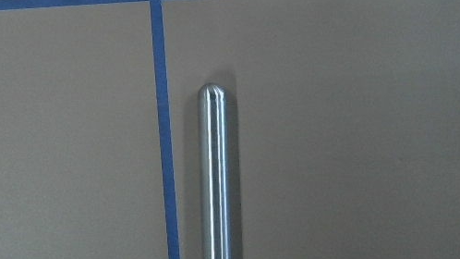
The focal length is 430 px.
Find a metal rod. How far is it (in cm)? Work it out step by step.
Location: (212, 100)
Edges: (201, 188), (226, 188)
Size in the image = 226 − 201 = 25 px
Physical size ≈ 2.1 cm
Distance = focal length × physical size ÷ size in the image = 430 × 2.1 ÷ 25 = 36.1 cm
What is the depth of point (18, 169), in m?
0.36
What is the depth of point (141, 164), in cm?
36.8
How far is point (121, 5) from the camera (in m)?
0.36
